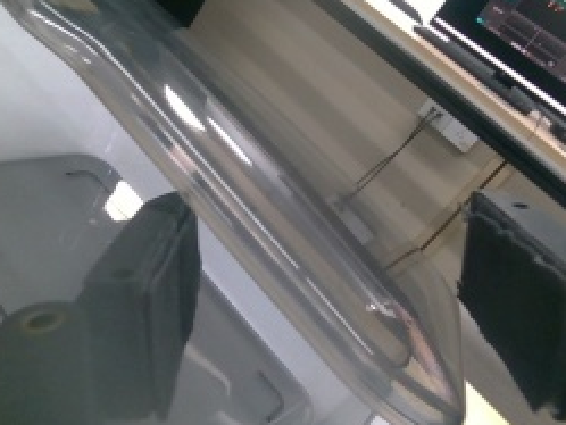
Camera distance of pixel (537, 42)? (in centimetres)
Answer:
147
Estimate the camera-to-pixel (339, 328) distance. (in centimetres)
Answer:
9
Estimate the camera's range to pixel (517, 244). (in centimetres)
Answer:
8
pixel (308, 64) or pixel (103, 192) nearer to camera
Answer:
pixel (103, 192)
